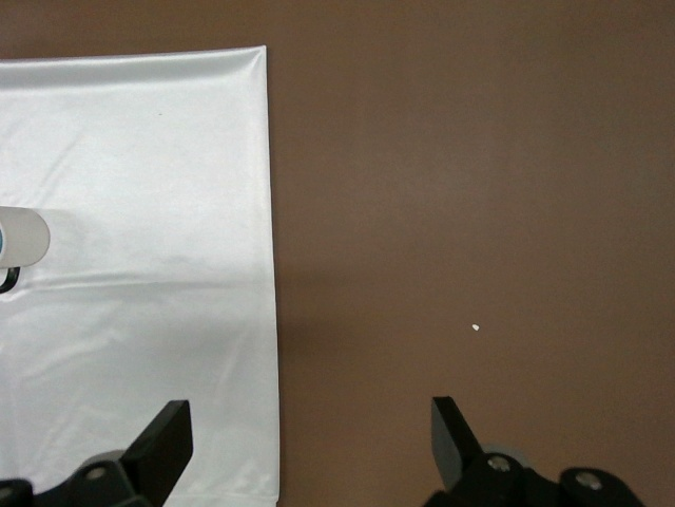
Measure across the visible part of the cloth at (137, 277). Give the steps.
Actual size: about 38.7 cm
Edge pixels: (20, 277), (272, 277)
Size in pixels = 272 - 20 = 252 px
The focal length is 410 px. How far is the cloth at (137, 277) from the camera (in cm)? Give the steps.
Depth = focal length * actual size / size in pixels = 410 * 38.7 / 252 = 63.0 cm
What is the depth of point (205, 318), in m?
0.61
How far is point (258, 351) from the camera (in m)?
0.61
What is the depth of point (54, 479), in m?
0.64
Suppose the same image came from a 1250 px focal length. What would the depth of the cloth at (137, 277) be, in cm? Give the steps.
Depth = focal length * actual size / size in pixels = 1250 * 38.7 / 252 = 192.0 cm
